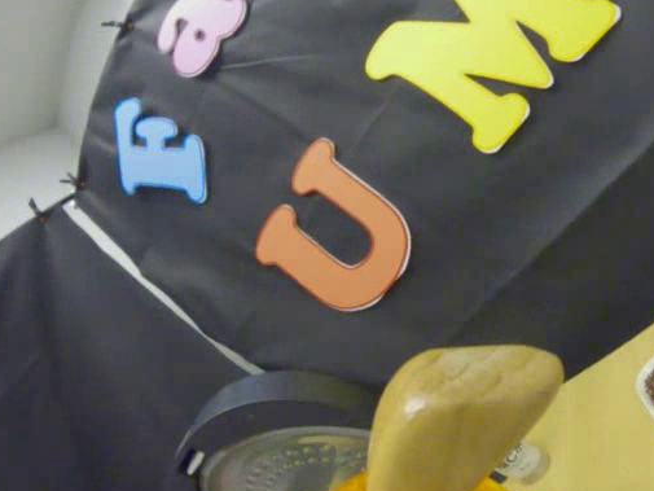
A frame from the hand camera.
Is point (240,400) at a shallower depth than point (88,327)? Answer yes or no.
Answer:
Yes
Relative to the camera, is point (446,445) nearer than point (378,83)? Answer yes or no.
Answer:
Yes
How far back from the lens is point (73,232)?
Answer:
Approximately 108.1 cm
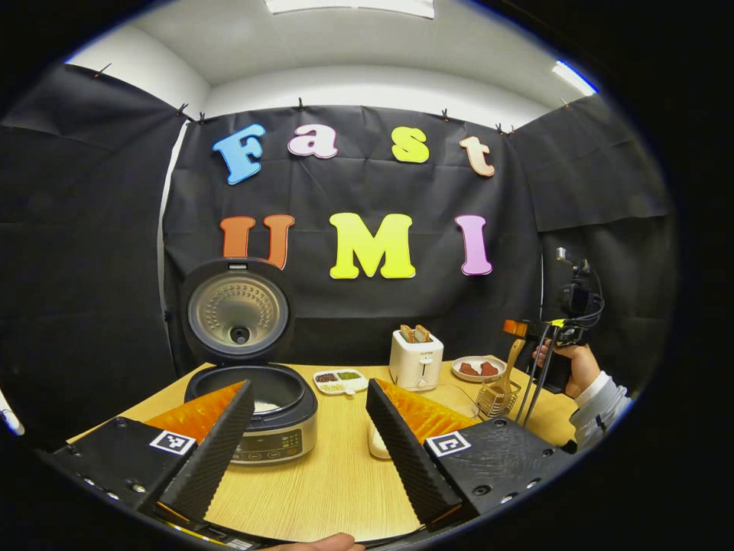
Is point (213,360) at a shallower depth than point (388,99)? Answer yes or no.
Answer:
Yes
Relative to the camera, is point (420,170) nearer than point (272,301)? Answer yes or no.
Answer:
No
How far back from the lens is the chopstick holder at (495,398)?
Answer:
Approximately 43.2 cm
